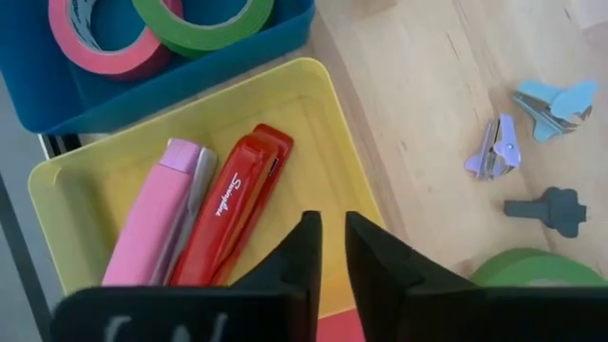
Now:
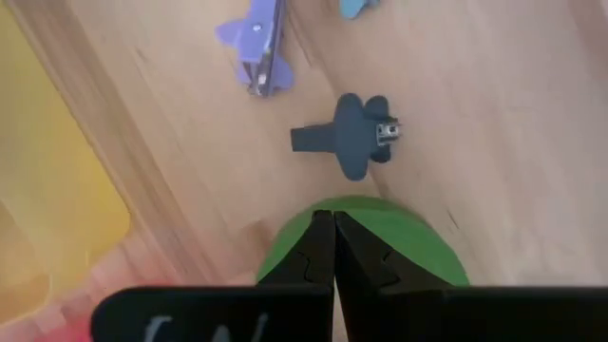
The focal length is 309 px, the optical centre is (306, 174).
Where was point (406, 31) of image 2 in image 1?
[572, 151]
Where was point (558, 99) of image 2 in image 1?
out of view
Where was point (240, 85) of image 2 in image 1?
[465, 173]
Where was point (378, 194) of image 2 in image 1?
[549, 249]
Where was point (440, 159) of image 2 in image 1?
[591, 230]
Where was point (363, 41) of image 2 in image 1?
[546, 154]
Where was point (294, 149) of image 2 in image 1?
[506, 213]
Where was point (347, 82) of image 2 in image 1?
[533, 176]
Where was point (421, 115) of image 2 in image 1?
[580, 201]
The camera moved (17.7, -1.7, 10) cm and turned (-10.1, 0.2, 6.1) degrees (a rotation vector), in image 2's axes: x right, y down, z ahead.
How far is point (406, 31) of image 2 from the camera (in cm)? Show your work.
Match in image 1: (572, 151)
Lens distortion: small
With the camera's turn undone = (572, 151) rotated by (10.1, -0.2, -6.1) degrees = (573, 66)
Disparity in x = 573 − 406 = 167 px
Pixels from centre = 573 − 306 = 267 px
Depth = (focal length × move right − pixels from centre × move ahead) ÷ disparity = (309 × 17.7 − 267 × 10) ÷ 167 = (5469.3 − 2670) ÷ 167 = 2799.3 ÷ 167 = 16.8 cm
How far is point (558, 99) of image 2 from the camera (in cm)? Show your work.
Match in image 1: out of view, so can't triangulate
Estimated depth ≈ 16.1 cm
